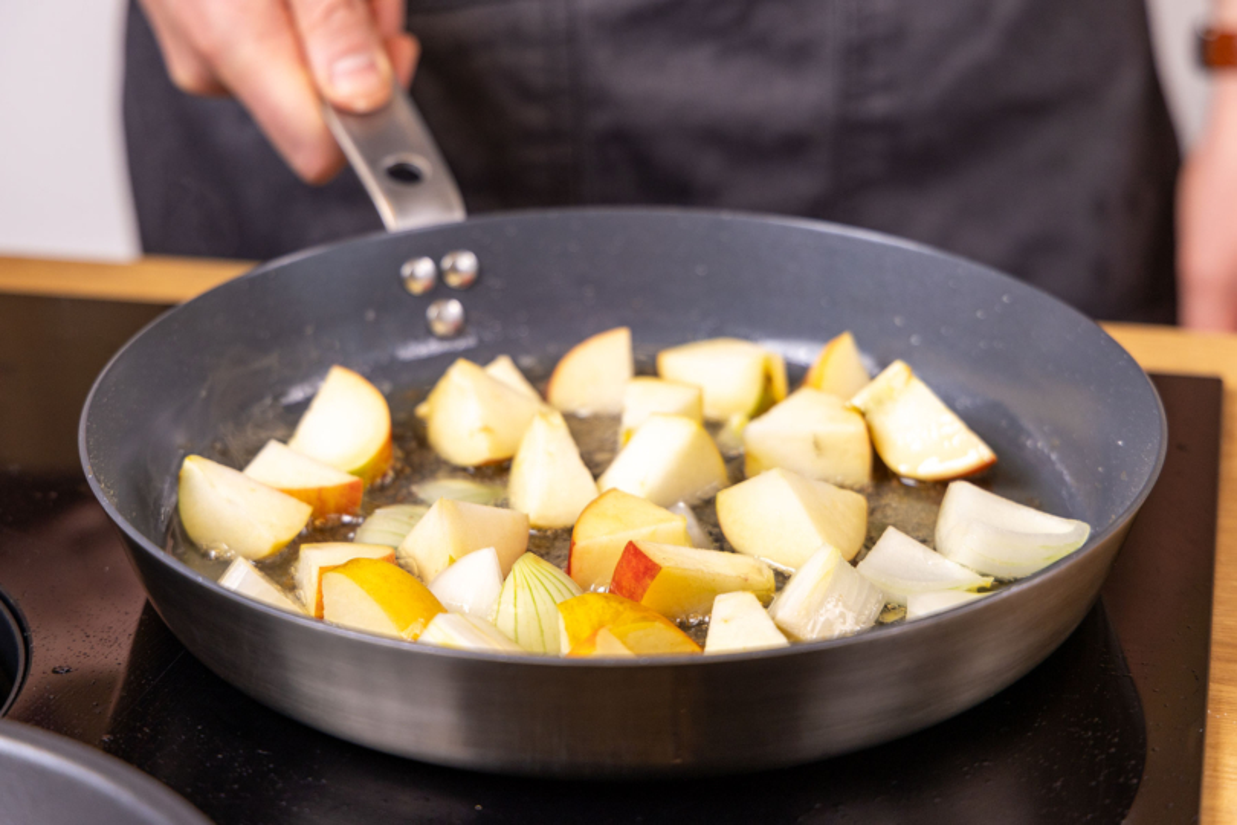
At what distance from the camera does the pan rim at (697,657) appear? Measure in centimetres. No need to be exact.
36 centimetres
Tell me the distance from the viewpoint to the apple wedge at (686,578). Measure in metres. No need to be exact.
0.42 metres
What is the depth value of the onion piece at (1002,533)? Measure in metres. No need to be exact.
0.45 metres
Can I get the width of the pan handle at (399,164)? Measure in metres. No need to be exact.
0.03 metres
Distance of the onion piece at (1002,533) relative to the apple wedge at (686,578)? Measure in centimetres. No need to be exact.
9 centimetres
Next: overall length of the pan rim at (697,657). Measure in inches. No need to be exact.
9 inches
